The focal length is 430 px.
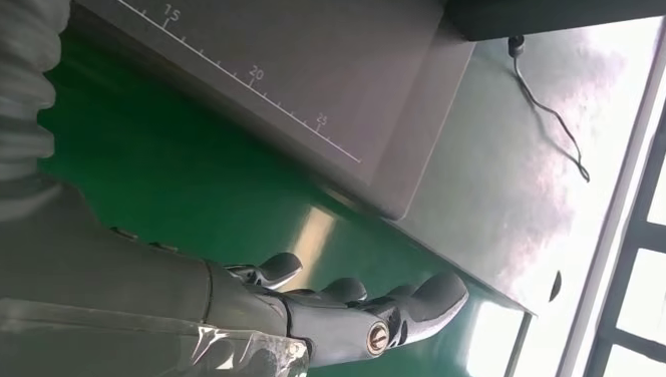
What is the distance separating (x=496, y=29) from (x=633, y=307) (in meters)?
1.81

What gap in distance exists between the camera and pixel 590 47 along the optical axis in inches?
15.92

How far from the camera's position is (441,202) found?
0.996 feet

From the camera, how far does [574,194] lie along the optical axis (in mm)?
425

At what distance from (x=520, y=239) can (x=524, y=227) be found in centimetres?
1.1

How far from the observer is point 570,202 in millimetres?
422

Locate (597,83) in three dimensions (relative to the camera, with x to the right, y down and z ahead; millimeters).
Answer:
(267, -106, 421)

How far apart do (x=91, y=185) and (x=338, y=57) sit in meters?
0.12

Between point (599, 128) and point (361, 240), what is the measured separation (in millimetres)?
318

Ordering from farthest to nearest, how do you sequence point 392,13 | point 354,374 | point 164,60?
point 354,374
point 392,13
point 164,60

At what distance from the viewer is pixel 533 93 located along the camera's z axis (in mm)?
354

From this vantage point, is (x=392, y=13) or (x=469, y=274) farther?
(x=469, y=274)

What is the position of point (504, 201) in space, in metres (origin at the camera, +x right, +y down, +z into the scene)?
(0.142, 0.010, 0.352)

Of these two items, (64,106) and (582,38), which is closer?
(64,106)

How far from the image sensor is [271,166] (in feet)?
0.78

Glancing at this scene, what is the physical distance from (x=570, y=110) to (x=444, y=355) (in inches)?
9.94

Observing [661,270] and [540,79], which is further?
[661,270]

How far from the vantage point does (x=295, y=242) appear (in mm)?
253

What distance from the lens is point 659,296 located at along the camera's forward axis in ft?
5.13

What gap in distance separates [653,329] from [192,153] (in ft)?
6.27

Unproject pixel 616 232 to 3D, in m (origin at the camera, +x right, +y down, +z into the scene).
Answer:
(1.082, 0.167, 1.601)

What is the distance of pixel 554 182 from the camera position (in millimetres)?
398

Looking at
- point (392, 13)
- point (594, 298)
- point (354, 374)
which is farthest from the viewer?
point (594, 298)
